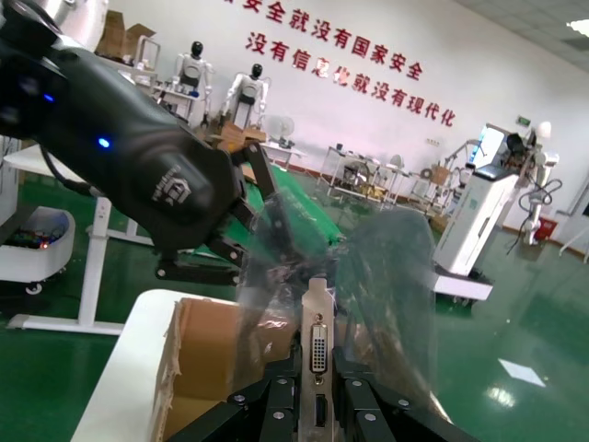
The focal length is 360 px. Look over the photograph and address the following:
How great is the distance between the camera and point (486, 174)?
113.98 inches

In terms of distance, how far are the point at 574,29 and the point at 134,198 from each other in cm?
815.6

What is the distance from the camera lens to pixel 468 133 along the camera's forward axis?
7256 millimetres

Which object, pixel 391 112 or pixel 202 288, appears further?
pixel 391 112

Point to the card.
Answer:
(319,336)

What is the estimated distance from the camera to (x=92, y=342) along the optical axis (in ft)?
4.891

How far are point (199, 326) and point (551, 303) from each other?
493.7 centimetres

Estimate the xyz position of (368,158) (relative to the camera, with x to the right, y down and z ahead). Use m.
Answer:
(1.289, -1.153, 6.453)

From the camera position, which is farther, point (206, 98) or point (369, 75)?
point (369, 75)

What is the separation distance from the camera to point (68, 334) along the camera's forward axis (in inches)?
58.50

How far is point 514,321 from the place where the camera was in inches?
129.70

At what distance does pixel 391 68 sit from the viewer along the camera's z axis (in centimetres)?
669.5

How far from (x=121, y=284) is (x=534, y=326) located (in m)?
3.511

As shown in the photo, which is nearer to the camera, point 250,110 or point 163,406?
point 163,406

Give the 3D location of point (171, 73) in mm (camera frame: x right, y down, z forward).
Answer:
(-2064, -2483, 5928)

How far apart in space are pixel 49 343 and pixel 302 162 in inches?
230.03

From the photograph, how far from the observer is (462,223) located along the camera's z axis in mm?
3045

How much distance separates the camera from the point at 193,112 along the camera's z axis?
584.9 centimetres
